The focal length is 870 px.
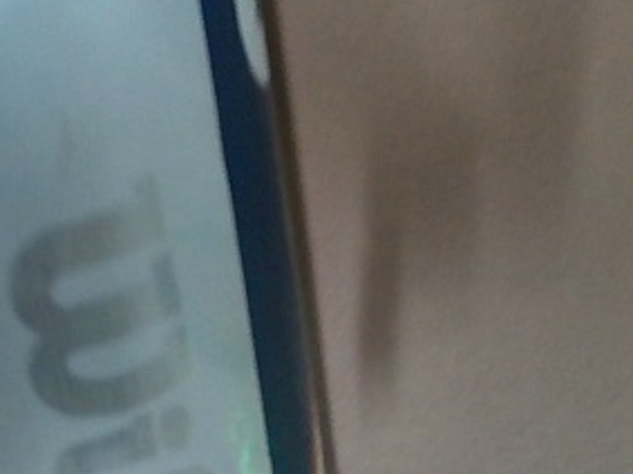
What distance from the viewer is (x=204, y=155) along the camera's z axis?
92mm

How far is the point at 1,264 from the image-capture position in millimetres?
82

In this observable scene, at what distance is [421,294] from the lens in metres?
0.172

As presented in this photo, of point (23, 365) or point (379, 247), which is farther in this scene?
point (379, 247)

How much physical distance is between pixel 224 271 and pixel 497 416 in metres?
0.104

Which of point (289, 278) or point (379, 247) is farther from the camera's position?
point (379, 247)

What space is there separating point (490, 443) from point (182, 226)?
11.7cm

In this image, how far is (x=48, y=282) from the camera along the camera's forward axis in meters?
0.085

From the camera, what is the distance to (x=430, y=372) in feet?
0.586

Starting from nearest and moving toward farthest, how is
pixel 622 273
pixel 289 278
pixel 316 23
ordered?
pixel 289 278, pixel 316 23, pixel 622 273

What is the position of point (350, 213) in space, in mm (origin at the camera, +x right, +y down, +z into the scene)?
(6, -4, 163)

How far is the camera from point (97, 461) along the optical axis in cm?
9.3

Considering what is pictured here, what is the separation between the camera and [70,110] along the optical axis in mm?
81

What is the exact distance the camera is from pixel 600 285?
0.578ft

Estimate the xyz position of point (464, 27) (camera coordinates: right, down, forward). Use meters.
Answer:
(0.024, -0.035, 0.154)

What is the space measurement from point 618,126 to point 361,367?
0.065m
